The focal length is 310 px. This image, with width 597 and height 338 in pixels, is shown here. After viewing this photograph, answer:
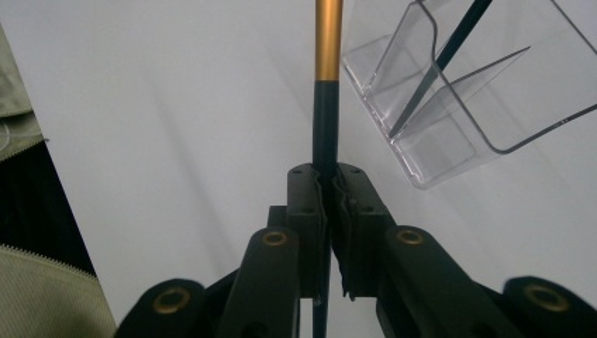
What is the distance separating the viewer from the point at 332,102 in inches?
3.26

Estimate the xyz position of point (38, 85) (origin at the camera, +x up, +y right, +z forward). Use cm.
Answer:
(6.4, -19.6, 23.0)

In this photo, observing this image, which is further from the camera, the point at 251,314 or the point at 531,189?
the point at 531,189

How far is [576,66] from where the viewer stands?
14.7cm

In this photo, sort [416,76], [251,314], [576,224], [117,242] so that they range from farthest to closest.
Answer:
1. [576,224]
2. [117,242]
3. [416,76]
4. [251,314]

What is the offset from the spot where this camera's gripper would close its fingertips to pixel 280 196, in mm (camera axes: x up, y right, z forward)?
(-11, -21, 105)

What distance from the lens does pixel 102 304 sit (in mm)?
231

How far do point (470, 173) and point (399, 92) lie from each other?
0.305ft

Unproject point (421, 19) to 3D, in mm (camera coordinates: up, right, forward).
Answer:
(72, 59, 144)

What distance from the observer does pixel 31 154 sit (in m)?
0.262

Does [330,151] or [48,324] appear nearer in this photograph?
[330,151]

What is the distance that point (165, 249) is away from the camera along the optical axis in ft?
0.665

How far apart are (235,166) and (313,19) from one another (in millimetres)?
145

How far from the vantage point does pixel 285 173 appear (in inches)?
8.76

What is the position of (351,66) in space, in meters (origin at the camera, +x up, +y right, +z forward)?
(0.083, 0.043, 0.244)

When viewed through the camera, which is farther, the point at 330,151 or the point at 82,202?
the point at 82,202

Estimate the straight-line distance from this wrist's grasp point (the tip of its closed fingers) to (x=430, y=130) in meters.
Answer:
0.099

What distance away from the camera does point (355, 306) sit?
0.659 ft

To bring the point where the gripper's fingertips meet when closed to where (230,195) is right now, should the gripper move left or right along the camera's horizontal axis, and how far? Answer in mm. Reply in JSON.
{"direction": "left", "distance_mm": 56}

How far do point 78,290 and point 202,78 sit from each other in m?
0.188

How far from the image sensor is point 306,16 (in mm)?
261

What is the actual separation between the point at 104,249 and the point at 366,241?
19.5 centimetres

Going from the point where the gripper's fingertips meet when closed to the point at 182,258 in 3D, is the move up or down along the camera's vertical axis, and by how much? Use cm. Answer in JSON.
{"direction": "down", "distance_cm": 5.1}

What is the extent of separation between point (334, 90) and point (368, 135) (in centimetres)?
15.9

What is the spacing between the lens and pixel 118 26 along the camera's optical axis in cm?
24.9

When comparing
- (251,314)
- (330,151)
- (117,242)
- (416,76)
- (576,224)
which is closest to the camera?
(251,314)

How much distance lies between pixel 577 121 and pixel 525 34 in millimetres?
139
